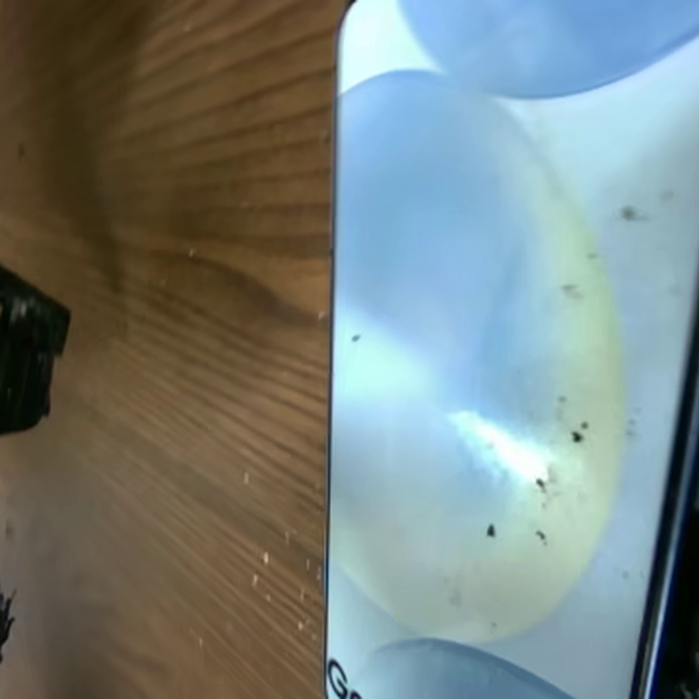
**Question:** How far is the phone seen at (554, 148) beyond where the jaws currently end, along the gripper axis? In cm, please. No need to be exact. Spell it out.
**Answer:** two centimetres

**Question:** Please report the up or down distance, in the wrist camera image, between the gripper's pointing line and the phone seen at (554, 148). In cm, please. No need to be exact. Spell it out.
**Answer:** six centimetres up

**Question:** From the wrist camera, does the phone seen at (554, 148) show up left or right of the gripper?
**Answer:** right

